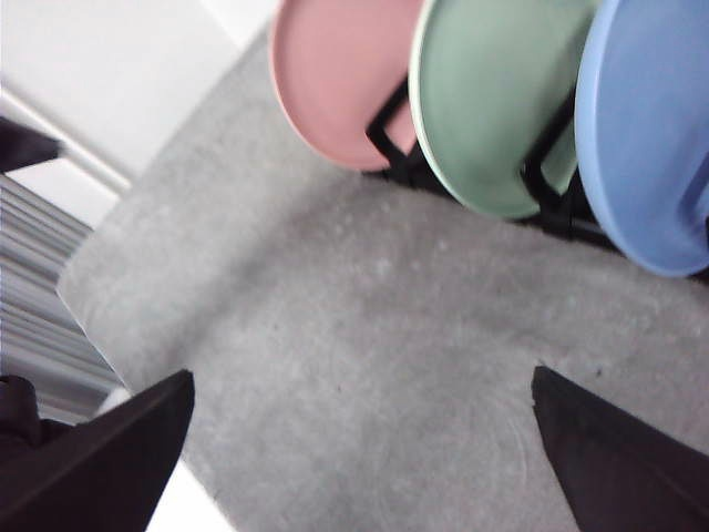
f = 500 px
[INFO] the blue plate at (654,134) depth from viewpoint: 0.30 m
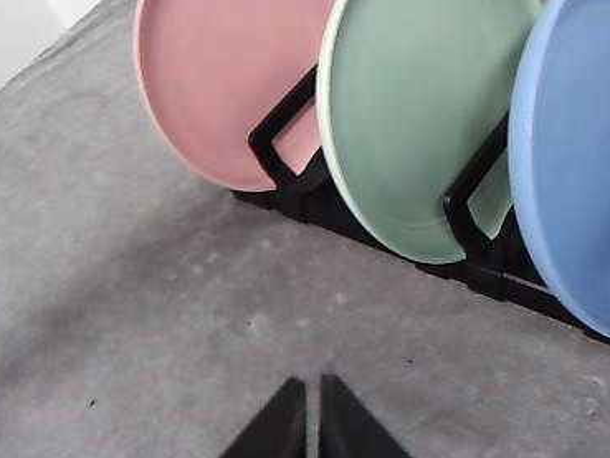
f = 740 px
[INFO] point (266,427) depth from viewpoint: 0.10 m
